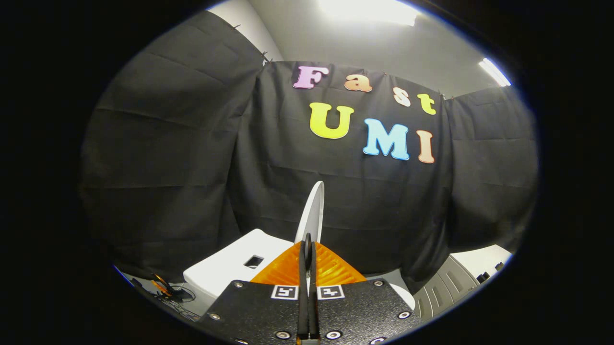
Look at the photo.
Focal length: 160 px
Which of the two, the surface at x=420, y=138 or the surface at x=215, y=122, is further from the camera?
The surface at x=420, y=138

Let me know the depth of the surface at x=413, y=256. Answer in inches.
40.8 in

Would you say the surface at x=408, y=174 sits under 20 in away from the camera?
No

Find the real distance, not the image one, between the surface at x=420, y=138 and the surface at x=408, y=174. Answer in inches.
14.5 in

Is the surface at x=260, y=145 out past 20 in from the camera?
Yes

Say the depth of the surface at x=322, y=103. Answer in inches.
41.5 in

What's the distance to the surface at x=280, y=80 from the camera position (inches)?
40.9 in

